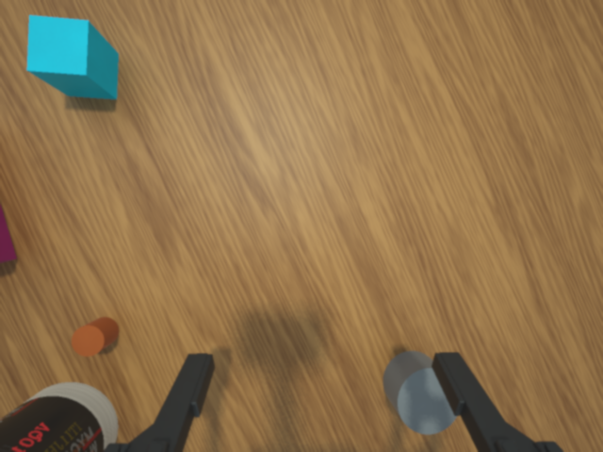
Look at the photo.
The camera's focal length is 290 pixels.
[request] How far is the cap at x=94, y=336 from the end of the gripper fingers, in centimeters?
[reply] around 13.5 centimeters
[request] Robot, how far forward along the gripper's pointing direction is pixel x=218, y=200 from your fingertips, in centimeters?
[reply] around 8.1 centimeters
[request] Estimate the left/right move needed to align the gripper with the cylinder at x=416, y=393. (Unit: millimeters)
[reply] right: 60 millimeters
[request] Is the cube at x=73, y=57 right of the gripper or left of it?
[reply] left
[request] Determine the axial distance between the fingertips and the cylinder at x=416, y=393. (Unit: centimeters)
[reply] around 1.6 centimeters
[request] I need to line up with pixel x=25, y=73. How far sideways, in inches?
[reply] left: 7.3 inches
